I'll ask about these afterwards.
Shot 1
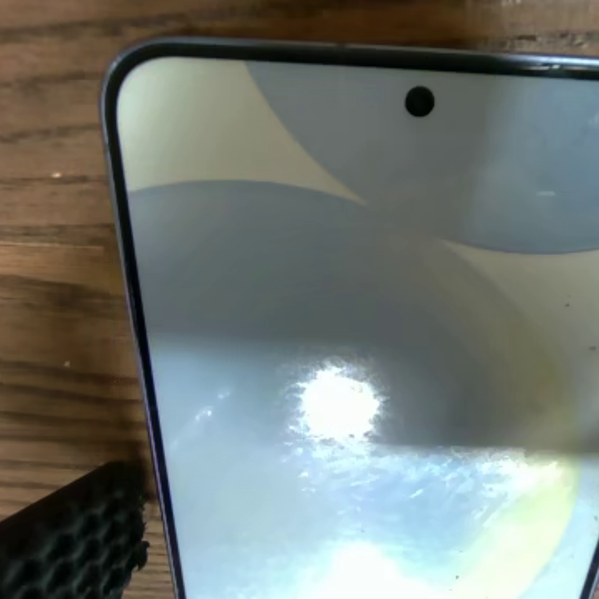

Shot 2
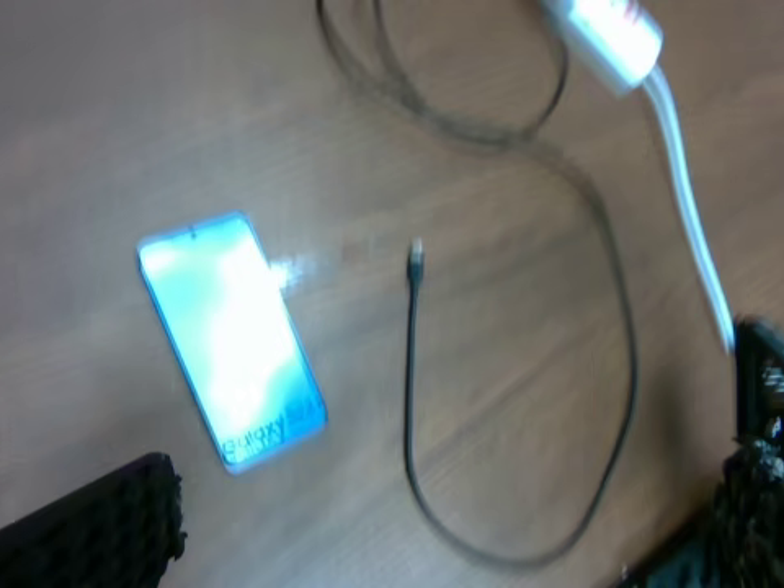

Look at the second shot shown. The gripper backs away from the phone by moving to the right.
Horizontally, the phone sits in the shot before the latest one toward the right.
